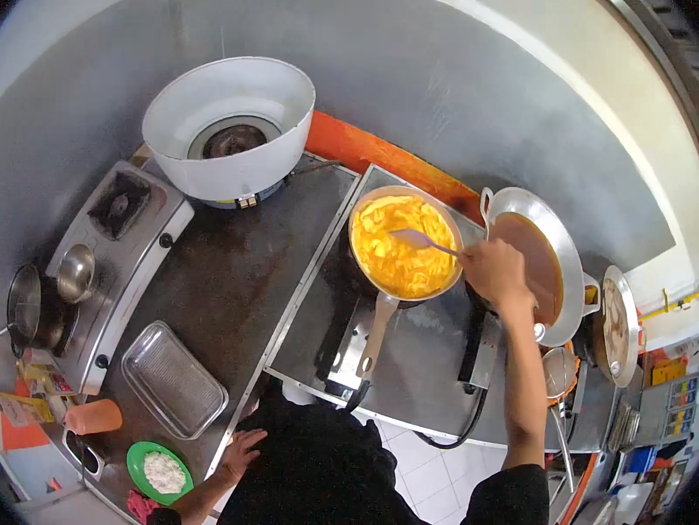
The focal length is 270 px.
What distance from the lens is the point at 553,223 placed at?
766 millimetres

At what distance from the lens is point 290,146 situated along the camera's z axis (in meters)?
0.605

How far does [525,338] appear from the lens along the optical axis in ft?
0.979

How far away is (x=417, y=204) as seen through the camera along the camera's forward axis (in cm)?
70.5

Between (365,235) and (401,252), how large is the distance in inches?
3.82

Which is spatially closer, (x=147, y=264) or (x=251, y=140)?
(x=147, y=264)

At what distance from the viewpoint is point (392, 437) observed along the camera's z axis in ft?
4.355

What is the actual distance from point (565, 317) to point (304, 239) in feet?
2.939

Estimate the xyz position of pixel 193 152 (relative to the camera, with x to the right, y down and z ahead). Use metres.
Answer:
(-0.500, -0.352, 0.705)

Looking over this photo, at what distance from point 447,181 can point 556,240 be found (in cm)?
49.3

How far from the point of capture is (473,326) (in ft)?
2.633

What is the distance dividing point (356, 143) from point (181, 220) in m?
0.730

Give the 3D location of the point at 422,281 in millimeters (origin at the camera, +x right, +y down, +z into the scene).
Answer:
(179, 46, 642)

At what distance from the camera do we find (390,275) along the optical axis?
0.632 metres

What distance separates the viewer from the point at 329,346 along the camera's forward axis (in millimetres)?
718

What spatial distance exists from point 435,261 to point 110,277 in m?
0.890

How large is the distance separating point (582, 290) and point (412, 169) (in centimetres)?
81.9

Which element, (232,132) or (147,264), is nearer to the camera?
(147,264)

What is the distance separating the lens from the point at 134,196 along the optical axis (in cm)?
60.7

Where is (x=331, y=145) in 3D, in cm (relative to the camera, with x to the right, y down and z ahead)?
(-7.5, -49.7, 107.1)
